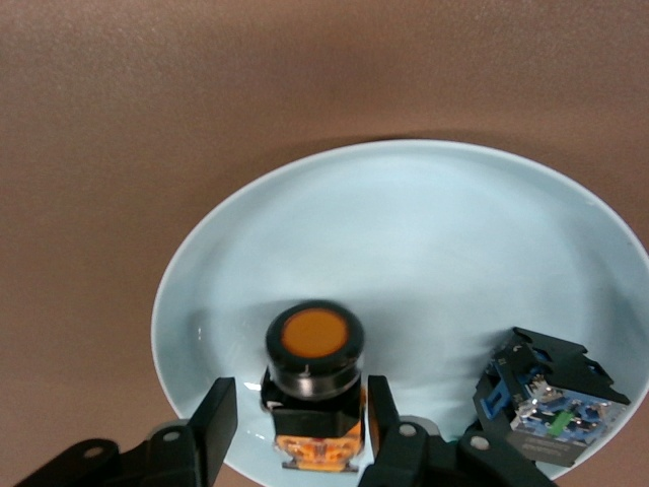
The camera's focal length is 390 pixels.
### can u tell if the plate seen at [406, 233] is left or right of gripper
right

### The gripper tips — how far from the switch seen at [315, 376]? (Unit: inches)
1.6

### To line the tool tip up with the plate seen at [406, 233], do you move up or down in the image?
up

